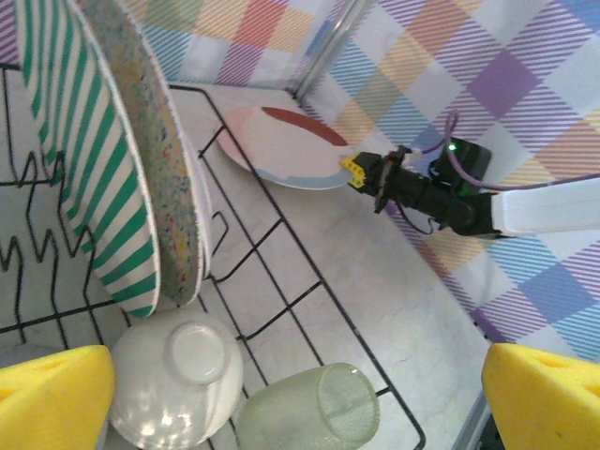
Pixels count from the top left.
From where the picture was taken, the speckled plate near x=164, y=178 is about 27.4 cm away.
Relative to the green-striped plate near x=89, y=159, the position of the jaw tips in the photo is lower.
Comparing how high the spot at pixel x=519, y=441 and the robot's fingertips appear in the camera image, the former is lower.
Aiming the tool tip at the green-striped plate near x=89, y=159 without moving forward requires 14.6 cm left and 0.1 cm up.
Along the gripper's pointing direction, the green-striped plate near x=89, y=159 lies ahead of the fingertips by 18.6 cm.
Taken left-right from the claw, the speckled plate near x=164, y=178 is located 9.7 cm left.
